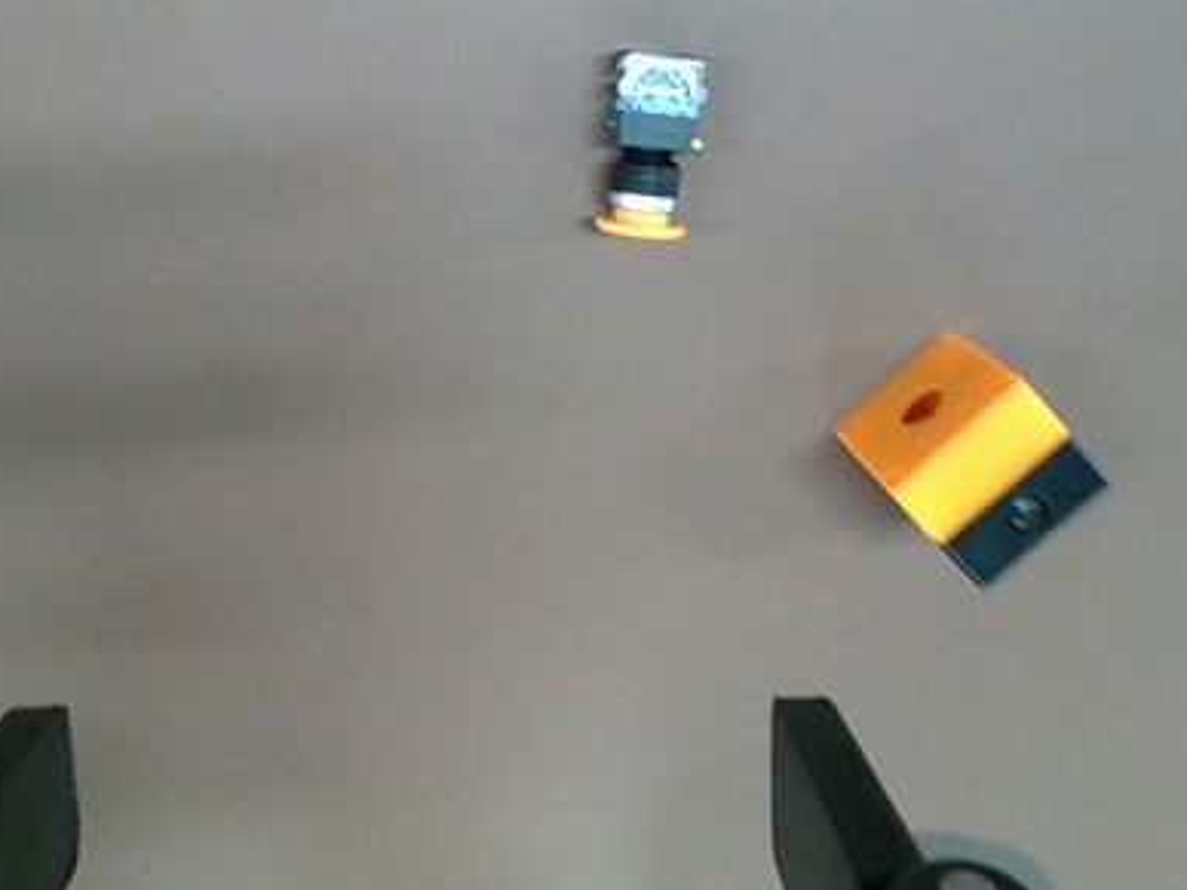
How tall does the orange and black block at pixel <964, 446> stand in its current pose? 7 cm
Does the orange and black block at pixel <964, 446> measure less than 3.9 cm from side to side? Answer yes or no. No
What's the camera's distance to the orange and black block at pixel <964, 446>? 49 cm
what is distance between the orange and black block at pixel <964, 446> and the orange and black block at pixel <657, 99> 19 cm
